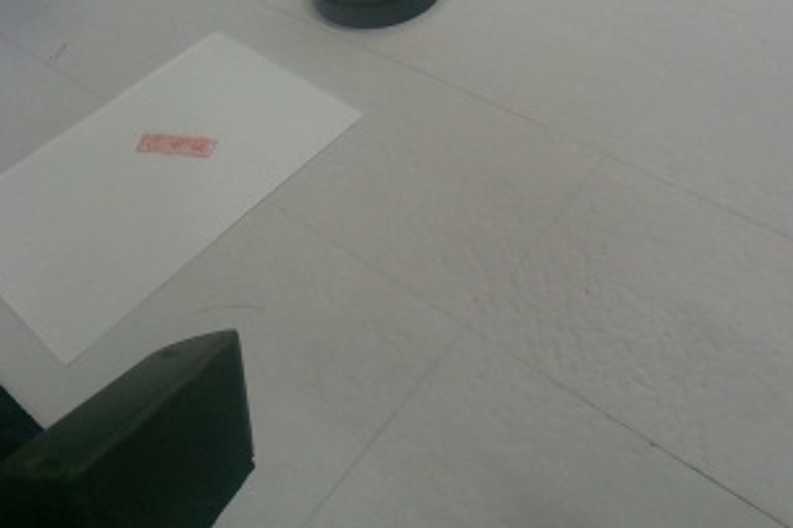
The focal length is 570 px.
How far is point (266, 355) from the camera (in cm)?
19.2
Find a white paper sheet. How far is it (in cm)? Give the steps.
Position in the image: (82, 229)
Edge pixels: (0, 293), (271, 64)
Apparent size = √((271 − 0)² + (293 − 64)²) = 355 px
Physical size ≈ 14.6 cm
Distance from the camera = focal length × physical size / apparent size = 570 × 14.6 / 355 = 23.4 cm
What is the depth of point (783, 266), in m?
0.19
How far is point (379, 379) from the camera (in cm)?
18.5
